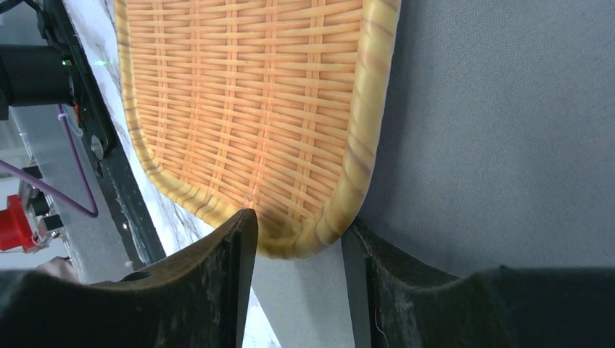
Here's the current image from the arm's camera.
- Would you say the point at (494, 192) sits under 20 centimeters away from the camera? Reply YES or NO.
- YES.
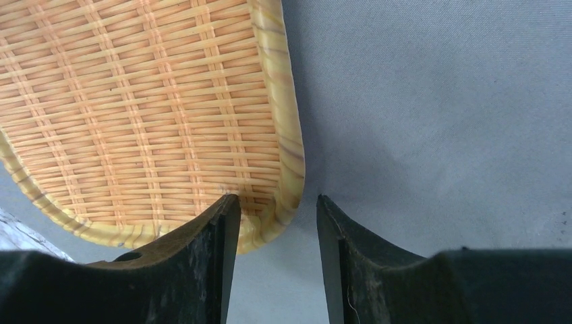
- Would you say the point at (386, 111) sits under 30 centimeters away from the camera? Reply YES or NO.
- YES.
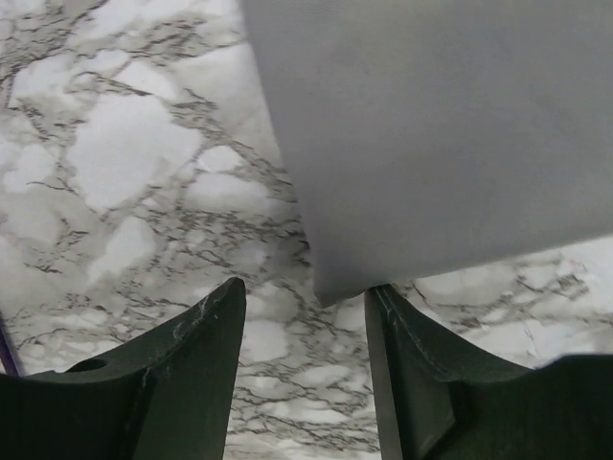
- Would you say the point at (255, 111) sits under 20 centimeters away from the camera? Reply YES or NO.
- YES.
